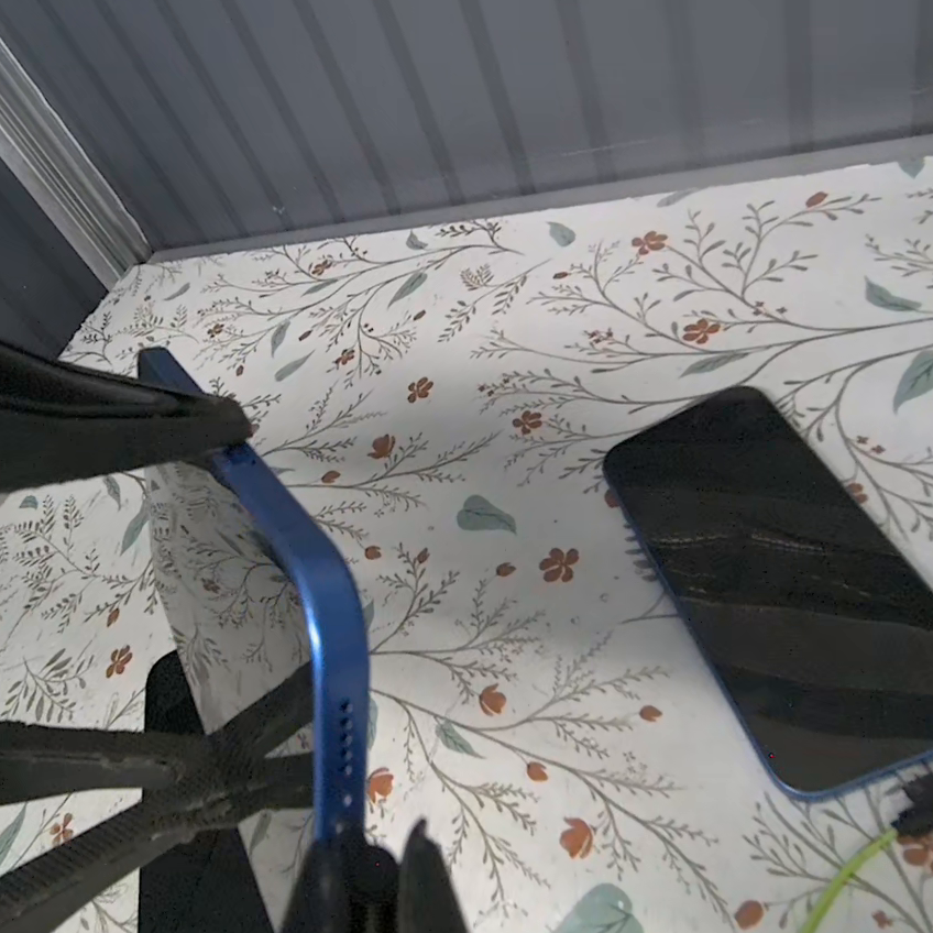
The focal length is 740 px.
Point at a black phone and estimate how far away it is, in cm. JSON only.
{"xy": [858, 680], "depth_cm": 23.2}
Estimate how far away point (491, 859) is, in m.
0.254
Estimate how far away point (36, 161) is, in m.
0.687
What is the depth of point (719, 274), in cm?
37.6
